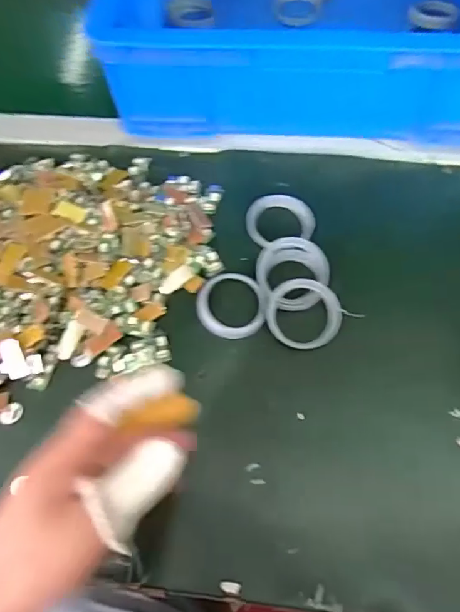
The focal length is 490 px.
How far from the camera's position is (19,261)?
440 millimetres

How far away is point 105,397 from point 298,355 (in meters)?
0.186

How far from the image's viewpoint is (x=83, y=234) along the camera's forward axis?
17.75 inches

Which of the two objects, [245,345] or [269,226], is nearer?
[245,345]

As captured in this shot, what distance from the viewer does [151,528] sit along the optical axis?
0.347m

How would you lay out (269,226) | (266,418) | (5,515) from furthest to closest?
(269,226) > (266,418) > (5,515)

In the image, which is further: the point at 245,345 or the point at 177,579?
the point at 245,345

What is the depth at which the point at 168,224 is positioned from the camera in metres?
0.461

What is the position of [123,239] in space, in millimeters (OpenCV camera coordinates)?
(-99, -62, 456)

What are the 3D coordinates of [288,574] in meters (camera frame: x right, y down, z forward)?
(0.040, 0.184, 0.335)

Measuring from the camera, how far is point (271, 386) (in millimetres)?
400

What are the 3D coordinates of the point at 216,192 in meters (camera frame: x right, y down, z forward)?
(-0.013, -0.114, 0.489)

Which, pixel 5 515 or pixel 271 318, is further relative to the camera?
pixel 271 318

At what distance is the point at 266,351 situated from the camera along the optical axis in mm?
411

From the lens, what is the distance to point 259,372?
1.332 ft

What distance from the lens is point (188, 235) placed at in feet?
1.527

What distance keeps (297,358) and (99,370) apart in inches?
6.57

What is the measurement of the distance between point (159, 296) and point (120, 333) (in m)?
0.050

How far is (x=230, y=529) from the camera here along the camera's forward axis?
0.352 meters

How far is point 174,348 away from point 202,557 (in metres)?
0.160

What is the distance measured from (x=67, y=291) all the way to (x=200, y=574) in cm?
25.4

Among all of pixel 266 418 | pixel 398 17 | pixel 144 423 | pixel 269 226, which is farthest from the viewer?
pixel 398 17

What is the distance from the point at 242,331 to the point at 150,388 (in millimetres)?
135
